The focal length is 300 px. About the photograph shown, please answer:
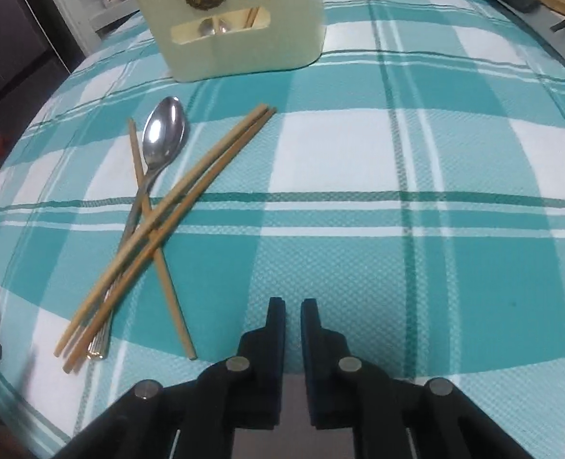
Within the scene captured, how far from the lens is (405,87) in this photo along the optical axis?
200mm

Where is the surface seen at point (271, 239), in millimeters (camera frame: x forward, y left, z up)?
(157, 6, -5)

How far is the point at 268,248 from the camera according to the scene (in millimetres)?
155

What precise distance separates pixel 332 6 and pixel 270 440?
45.4cm

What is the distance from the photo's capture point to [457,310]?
4.62 inches

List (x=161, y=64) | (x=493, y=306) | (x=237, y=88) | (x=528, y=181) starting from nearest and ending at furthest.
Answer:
(x=493, y=306)
(x=528, y=181)
(x=237, y=88)
(x=161, y=64)

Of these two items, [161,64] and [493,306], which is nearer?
[493,306]

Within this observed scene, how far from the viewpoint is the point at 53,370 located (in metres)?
0.14

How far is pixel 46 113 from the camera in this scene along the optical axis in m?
0.37

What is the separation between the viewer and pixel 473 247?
0.13m

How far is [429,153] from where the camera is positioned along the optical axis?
164 mm

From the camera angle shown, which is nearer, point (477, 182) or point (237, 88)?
point (477, 182)

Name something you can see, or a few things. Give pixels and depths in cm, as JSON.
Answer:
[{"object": "metal spoon", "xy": [162, 140], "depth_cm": 20.0}, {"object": "cream utensil holder", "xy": [231, 16], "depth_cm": 19.5}]

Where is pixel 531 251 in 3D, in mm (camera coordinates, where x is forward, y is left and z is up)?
(119, -137, -12)

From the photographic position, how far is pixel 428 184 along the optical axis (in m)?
0.15

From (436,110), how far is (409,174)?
7.0cm

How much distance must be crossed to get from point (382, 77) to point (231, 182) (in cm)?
15.2
